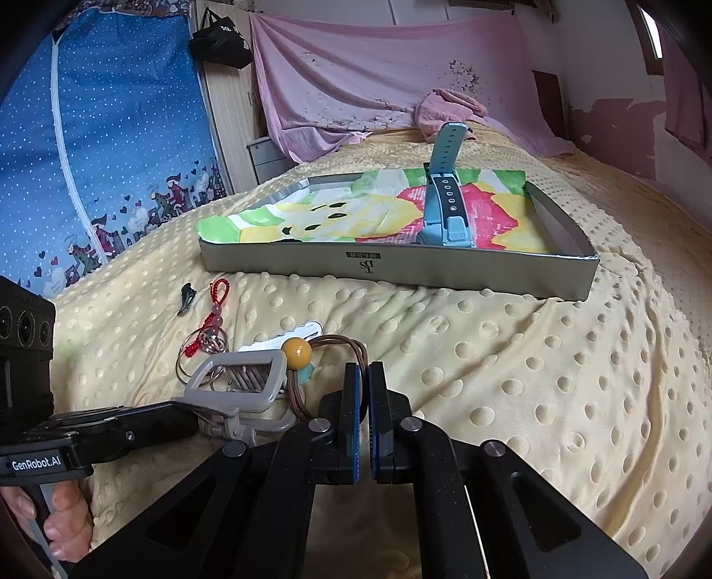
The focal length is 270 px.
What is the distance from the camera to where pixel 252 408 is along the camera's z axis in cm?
10.2

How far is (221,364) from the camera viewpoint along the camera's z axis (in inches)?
5.23

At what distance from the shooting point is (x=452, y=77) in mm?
1118

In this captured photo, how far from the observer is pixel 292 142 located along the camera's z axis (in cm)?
122.4

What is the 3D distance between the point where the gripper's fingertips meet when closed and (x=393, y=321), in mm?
40

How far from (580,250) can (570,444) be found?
15.1cm

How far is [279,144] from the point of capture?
48.21 inches

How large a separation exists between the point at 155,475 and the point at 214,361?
0.250ft

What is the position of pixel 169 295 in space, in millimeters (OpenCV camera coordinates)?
(-183, -5, 221)

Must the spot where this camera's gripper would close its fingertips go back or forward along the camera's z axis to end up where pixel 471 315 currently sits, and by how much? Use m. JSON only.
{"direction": "forward", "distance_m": 0.020}

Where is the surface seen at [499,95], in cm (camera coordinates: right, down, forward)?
(82.1, -118.8, 109.0)

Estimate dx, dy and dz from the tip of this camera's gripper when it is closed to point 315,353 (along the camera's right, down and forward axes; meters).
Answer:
(-0.025, -0.007, 0.022)

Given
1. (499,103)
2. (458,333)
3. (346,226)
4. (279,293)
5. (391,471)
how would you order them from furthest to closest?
(499,103), (346,226), (279,293), (458,333), (391,471)

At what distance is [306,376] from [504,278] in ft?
0.43

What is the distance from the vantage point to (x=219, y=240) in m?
0.26

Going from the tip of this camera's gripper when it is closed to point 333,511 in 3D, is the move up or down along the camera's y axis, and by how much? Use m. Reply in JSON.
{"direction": "down", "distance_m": 0.043}

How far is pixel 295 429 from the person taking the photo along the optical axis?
7.2 cm

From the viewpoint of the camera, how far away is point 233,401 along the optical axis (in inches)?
4.09

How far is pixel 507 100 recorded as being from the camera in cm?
108.7

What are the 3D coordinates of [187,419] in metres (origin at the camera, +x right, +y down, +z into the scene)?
(-0.085, 0.059, 0.107)

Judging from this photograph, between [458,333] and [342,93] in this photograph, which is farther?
[342,93]

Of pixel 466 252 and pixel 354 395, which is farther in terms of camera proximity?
pixel 466 252

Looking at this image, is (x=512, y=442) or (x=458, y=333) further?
(x=458, y=333)

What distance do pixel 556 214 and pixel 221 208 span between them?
0.48 meters

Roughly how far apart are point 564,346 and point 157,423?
0.21 m

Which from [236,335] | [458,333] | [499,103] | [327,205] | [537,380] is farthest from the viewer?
[499,103]

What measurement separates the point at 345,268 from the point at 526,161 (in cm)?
64.9
